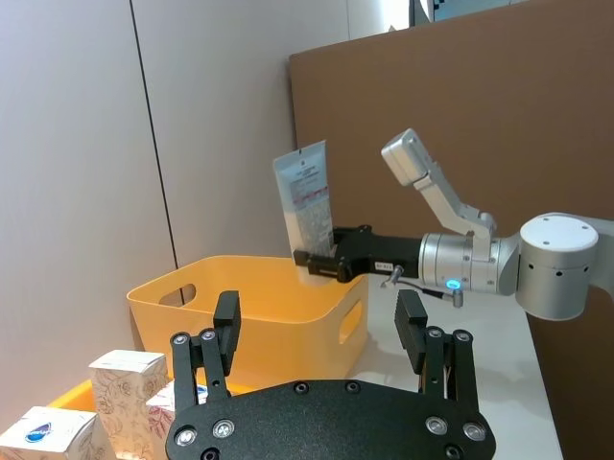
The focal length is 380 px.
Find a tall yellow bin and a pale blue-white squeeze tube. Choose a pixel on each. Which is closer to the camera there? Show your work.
Tall yellow bin: at (303, 331), depth ~ 38.1 cm
Pale blue-white squeeze tube: at (301, 168), depth ~ 42.0 cm
Comparison: 38.1 < 42.0
Closer: tall yellow bin
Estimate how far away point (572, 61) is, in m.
0.64
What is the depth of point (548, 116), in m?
0.67
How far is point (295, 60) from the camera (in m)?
0.86
